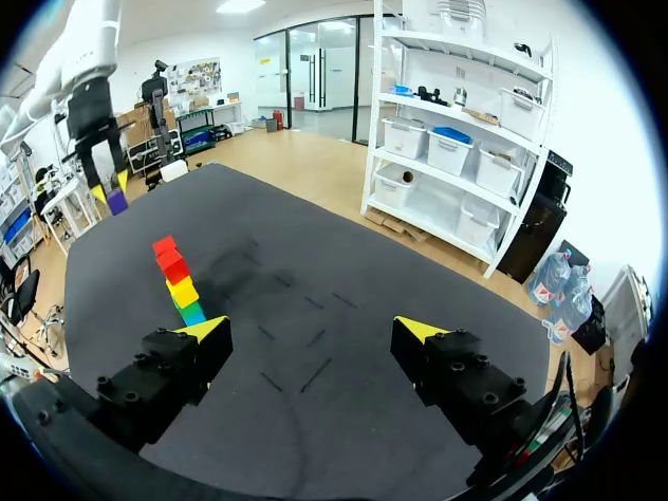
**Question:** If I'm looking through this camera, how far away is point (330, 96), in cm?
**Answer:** 303.5 centimetres

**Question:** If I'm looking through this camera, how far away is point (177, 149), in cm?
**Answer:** 243.6 centimetres

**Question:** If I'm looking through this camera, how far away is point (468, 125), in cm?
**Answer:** 124.6 centimetres

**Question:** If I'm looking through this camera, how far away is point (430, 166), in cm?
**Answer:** 123.3 centimetres

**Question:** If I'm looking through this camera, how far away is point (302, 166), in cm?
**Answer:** 245.4 centimetres

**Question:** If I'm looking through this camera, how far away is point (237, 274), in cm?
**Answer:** 36.2 centimetres

